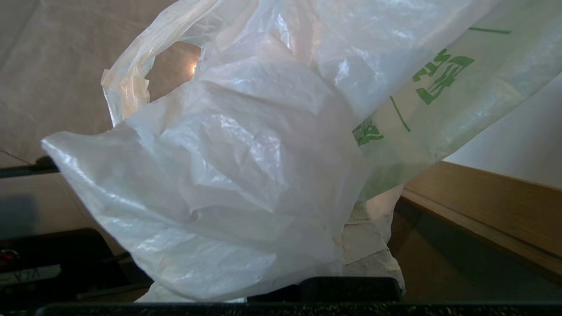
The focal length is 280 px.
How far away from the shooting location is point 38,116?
0.620 m

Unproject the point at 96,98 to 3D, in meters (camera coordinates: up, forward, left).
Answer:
(0.132, 0.635, 0.415)

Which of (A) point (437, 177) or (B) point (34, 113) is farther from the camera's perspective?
(B) point (34, 113)

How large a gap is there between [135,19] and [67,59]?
169 mm

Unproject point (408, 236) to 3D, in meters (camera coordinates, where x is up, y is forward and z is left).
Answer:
(-0.226, 0.810, -0.364)

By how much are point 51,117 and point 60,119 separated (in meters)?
0.020

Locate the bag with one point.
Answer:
(245, 166)

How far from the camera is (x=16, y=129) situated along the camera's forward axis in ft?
2.022

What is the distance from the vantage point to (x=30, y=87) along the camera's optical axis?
24.01 inches

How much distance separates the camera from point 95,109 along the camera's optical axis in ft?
2.089

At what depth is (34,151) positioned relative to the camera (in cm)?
62.8

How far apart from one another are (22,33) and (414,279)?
1.138 m

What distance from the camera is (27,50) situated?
1.970ft

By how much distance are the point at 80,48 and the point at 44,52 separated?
0.234 feet

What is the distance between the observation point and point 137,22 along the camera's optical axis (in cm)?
62.9

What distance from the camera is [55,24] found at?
1.976 feet
